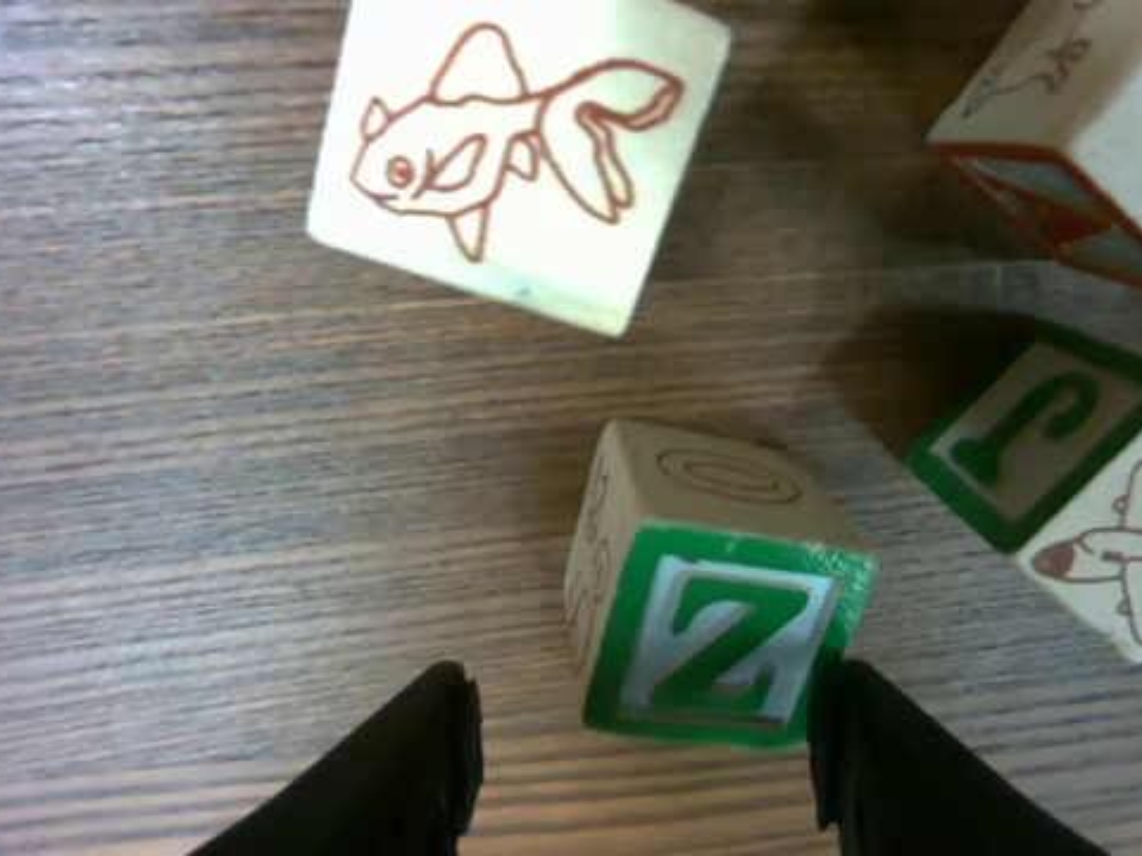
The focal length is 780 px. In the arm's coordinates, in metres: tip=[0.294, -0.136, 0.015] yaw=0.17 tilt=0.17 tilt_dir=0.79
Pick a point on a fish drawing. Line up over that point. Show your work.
Fish drawing: at (493, 129)
Going straight down, the gripper lands at: (651, 702)
Gap right in the picture ≈ -0.015 m
Gap up in the picture ≈ 0.066 m
Picture right, in the arm's axes = (cos(yaw), sin(yaw)) = (cos(0.17), sin(0.17)) = (0.986, 0.169)
Picture up, in the arm's axes = (-sin(yaw), cos(yaw)) = (-0.169, 0.986)
Move = gap right * picture right + gap up * picture up = -0.015 * (0.986, 0.169) + 0.066 * (-0.169, 0.986) = (-0.026, 0.063) m
Target = tip + move = (0.294, -0.136) + (-0.026, 0.063) = (0.268, -0.073) m
Distance to move = sqrt((-0.026)^2 + 0.063^2) = 0.068 m
Lined up before the move (within 0.02 m)? 0.068 >= 0.02, so no
